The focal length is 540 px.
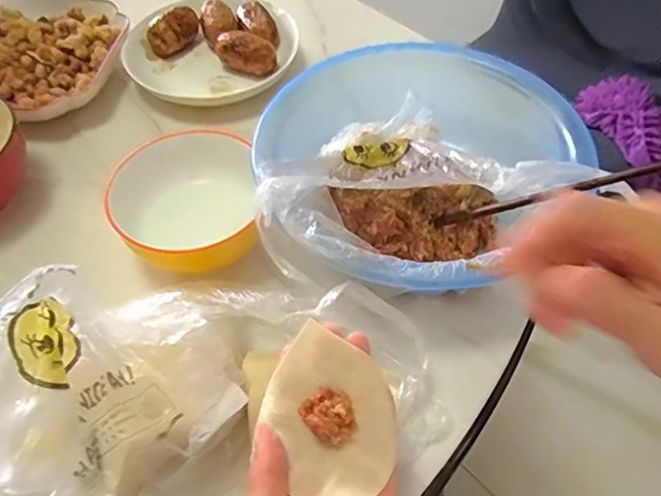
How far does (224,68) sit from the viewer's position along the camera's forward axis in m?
0.582

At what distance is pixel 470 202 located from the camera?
43.1cm

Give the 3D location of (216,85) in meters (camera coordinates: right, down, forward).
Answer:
(-0.117, -0.164, 0.569)

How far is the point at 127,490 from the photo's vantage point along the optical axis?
293 mm

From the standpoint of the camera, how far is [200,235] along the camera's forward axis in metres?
0.417

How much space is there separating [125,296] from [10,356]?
155 millimetres

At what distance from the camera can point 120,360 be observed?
0.933ft

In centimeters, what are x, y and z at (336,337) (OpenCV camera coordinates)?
(0.3, 4.8, 28.4)

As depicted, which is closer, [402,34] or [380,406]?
[380,406]

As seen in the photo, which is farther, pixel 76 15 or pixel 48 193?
pixel 76 15

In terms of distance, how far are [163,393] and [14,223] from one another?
279 mm

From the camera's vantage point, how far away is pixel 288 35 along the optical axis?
593 millimetres

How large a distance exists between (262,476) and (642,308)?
180mm

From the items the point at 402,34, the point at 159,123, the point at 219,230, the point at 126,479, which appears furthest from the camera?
the point at 402,34

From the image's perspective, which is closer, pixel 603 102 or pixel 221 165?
pixel 221 165

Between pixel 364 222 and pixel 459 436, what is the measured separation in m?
0.175

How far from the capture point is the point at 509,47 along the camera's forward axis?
4.021 feet

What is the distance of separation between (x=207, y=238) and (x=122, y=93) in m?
0.251

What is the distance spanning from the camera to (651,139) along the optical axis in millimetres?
955

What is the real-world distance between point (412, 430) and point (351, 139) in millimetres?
244

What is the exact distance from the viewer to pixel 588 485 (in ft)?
3.540

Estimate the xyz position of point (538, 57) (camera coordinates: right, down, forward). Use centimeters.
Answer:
(44.5, -40.3, 120.6)

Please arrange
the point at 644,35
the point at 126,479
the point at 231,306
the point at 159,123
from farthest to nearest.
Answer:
the point at 644,35 → the point at 159,123 → the point at 231,306 → the point at 126,479
